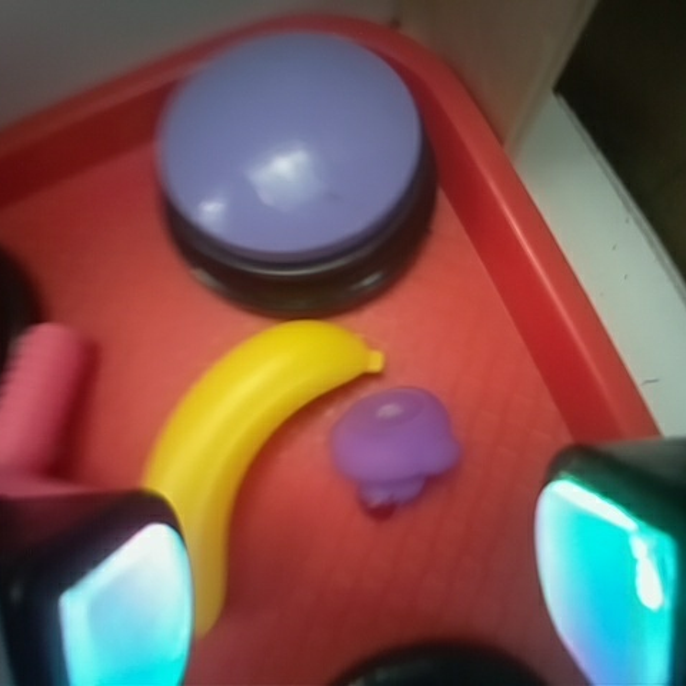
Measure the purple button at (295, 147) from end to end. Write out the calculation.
True size ≈ 7.1 cm
Edges: (160, 170), (419, 127)
Size in pixels = √((419 - 160)² + (170 - 127)²) = 263 px
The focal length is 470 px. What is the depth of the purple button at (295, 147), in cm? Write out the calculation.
Depth = focal length · true size / size in pixels = 470 · 7.1 / 263 = 12.7 cm
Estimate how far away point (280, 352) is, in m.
0.123
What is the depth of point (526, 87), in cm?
12.7
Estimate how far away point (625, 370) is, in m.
0.130
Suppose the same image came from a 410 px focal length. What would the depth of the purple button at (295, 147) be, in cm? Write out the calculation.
Depth = focal length · true size / size in pixels = 410 · 7.1 / 263 = 11.1 cm
